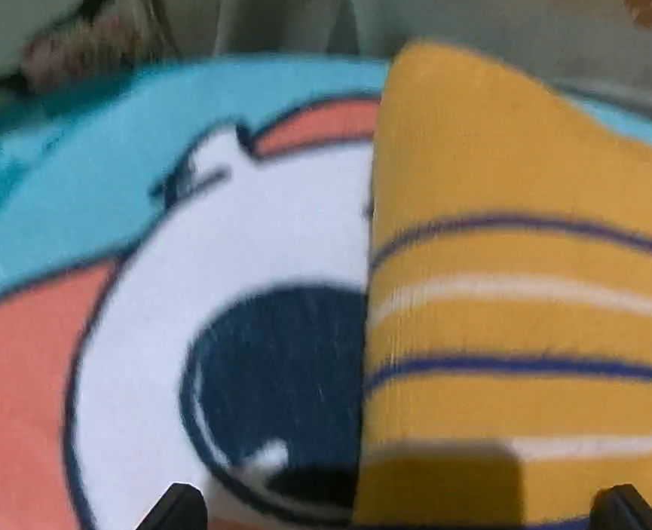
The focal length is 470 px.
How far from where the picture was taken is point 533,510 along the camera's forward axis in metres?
0.086

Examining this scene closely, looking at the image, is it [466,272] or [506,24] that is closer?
[466,272]

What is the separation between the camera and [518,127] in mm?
169

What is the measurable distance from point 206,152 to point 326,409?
0.466ft

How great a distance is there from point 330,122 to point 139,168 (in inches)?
3.99

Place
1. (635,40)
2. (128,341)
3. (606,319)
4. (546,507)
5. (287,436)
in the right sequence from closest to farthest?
(546,507) → (606,319) → (287,436) → (128,341) → (635,40)

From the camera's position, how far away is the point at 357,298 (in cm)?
17.8

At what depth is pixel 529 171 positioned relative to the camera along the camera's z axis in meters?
0.146

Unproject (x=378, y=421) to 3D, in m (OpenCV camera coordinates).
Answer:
(0.013, 0.039, 0.110)

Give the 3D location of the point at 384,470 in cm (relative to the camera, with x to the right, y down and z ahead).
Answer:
(1.3, 4.8, 10.1)

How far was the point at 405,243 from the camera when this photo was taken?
0.442 ft

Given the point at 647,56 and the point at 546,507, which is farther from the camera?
the point at 647,56

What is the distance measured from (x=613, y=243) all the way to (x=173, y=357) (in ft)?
0.518

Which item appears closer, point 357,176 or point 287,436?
point 287,436

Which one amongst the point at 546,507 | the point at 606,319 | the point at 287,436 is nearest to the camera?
the point at 546,507

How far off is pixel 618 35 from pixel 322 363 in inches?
9.48

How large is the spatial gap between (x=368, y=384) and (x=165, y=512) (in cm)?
6.3

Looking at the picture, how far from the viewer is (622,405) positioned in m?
0.098

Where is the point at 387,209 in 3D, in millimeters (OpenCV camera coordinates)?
(20, -18, 152)

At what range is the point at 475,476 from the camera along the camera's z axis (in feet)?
0.302

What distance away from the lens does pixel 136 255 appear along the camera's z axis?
0.195m

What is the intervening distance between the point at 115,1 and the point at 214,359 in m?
0.247

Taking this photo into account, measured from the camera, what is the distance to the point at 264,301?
178mm
